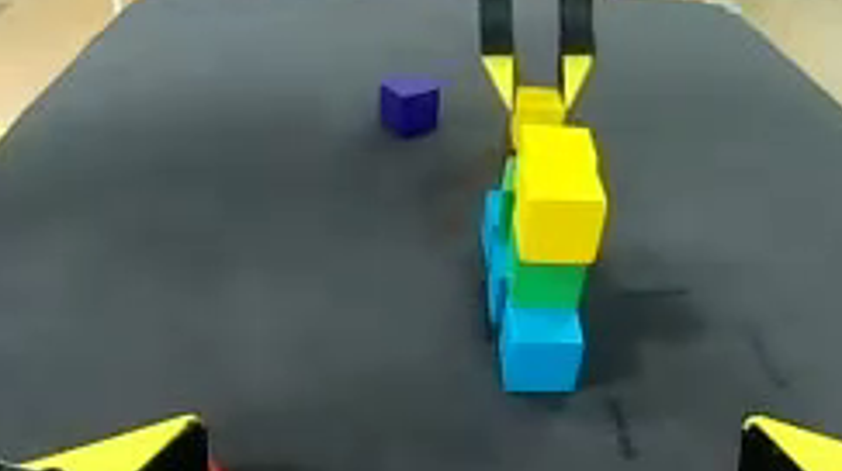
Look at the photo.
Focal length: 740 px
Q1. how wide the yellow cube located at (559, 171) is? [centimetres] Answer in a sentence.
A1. For the yellow cube located at (559, 171), the width is 3.3 cm.

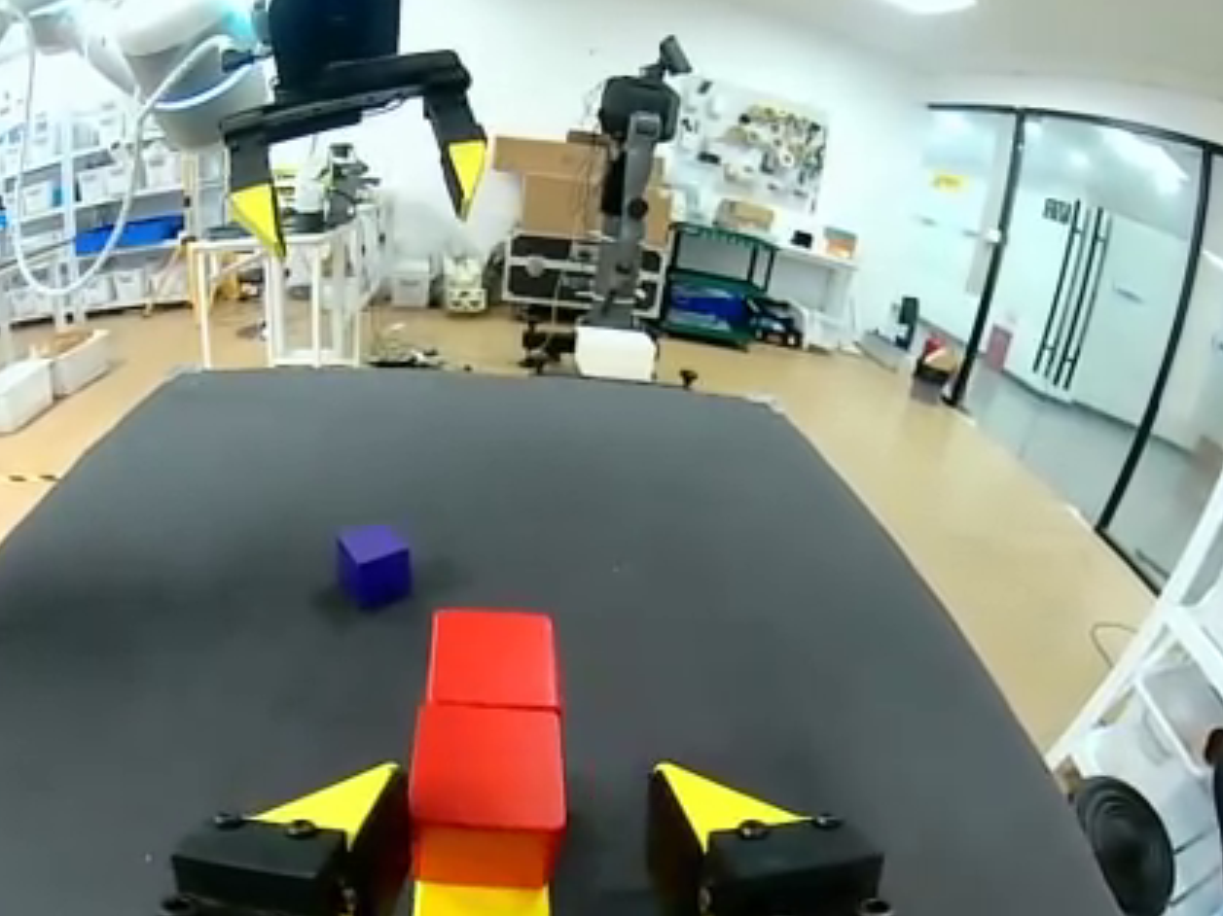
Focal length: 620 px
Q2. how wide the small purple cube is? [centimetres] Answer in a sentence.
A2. For the small purple cube, the width is 3.8 cm.

